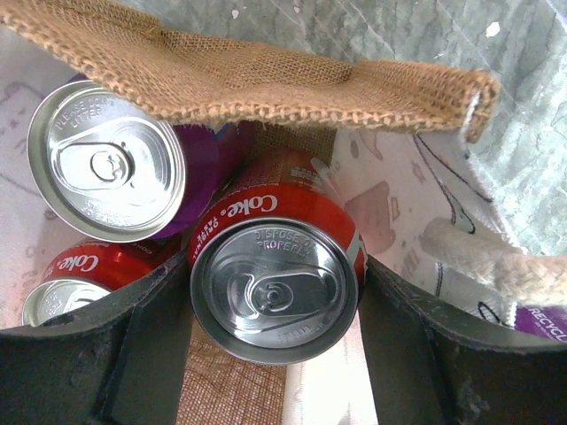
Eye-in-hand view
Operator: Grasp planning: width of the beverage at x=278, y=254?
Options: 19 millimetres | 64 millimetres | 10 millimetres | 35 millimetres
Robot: 64 millimetres
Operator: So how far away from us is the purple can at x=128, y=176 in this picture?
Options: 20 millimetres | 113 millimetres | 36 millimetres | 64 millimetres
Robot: 113 millimetres
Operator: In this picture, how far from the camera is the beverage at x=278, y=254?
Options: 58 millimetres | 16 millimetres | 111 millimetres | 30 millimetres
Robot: 111 millimetres
